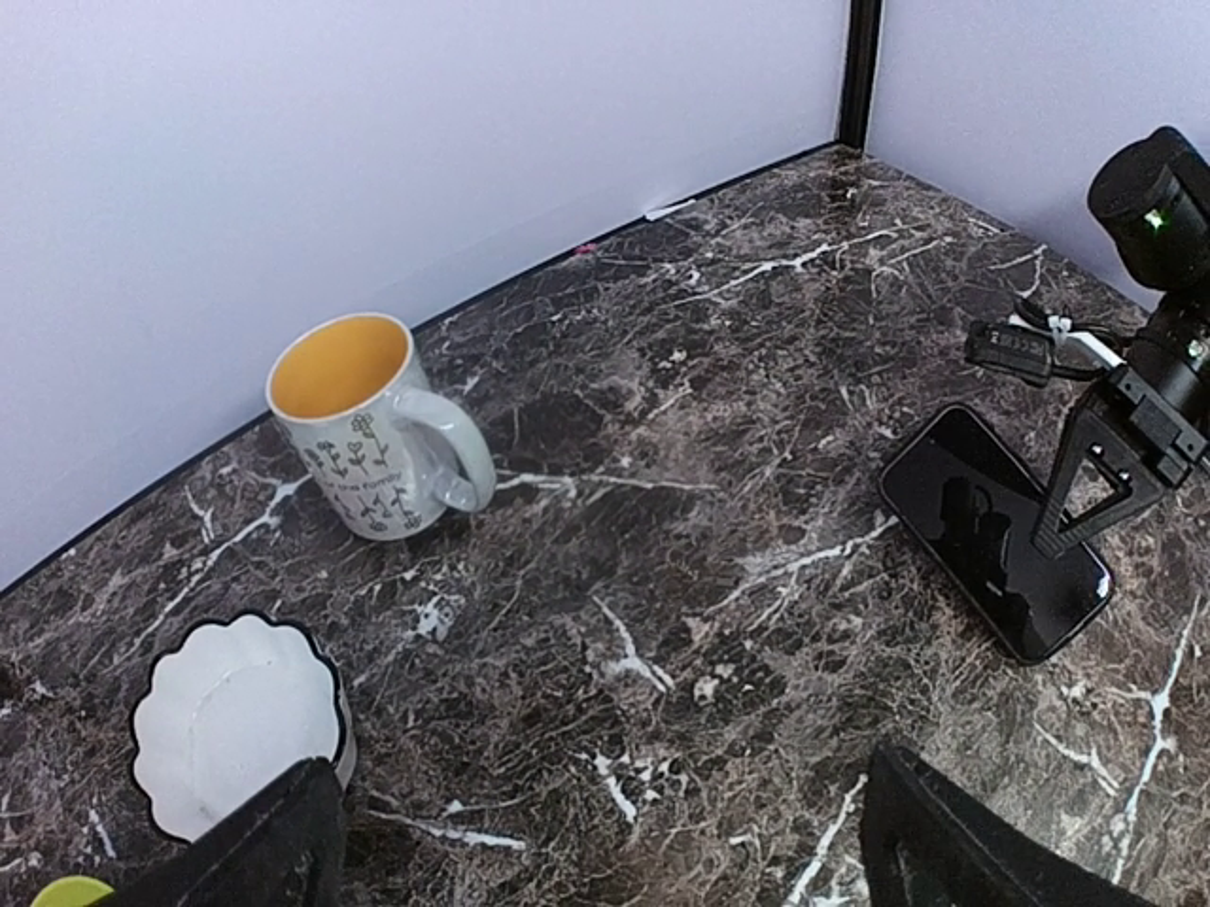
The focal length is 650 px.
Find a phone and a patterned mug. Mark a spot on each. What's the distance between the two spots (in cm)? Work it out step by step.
Phone: pixel (965, 496), depth ≈ 35.8 cm
Patterned mug: pixel (384, 444), depth ≈ 33.1 cm
Gap in the image plane ≈ 34.3 cm
Depth gap = 35.8 - 33.1 = 2.7 cm
Total distance = √(gap in the image plane² + depth gap²) = √(34.3² + 2.7²) = 34.4 cm
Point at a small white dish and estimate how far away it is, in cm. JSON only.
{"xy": [246, 700], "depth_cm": 32.2}
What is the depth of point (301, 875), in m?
0.08
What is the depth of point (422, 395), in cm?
32.3
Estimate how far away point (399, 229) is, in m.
0.49
